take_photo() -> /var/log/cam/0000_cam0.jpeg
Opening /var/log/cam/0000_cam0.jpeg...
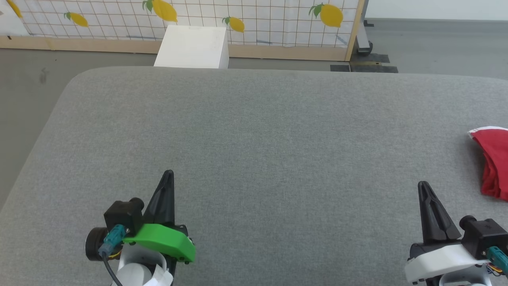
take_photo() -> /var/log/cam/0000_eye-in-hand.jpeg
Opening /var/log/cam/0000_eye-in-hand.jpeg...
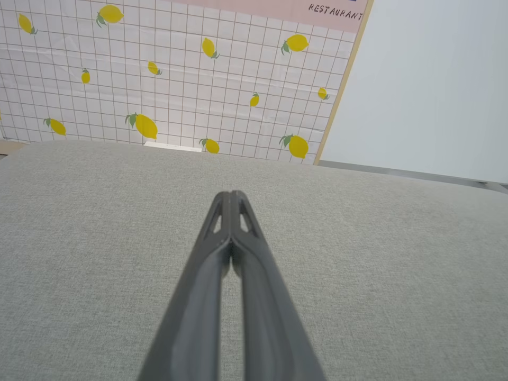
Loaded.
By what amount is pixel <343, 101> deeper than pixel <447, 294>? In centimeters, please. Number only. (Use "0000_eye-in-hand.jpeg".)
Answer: 77.3
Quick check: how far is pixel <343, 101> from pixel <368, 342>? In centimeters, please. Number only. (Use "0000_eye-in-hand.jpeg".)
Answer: 100.1
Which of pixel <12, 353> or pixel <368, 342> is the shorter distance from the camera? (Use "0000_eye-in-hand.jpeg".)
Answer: pixel <12, 353>
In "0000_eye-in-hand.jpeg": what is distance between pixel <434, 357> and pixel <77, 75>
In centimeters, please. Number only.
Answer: 107.0
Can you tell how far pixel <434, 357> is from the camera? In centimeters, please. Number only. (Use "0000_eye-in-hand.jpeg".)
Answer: 23.8
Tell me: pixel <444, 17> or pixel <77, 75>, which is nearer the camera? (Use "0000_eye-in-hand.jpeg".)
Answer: pixel <77, 75>
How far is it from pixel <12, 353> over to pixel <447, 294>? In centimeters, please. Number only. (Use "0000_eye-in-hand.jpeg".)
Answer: 40.0
